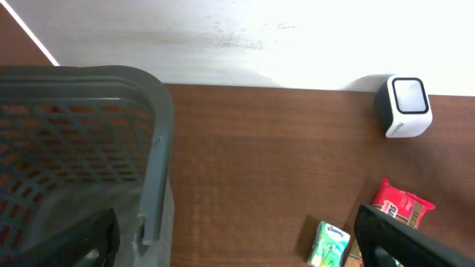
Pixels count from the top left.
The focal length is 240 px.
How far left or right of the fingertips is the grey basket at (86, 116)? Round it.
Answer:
Close to 18 centimeters to the left.
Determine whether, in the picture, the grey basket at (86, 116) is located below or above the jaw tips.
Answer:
The grey basket at (86, 116) appears above the jaw tips in the picture.
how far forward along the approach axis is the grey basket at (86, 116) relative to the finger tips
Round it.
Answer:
Estimated 19 centimeters.
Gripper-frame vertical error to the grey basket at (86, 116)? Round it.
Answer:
It's 3 centimeters down in the gripper's frame.
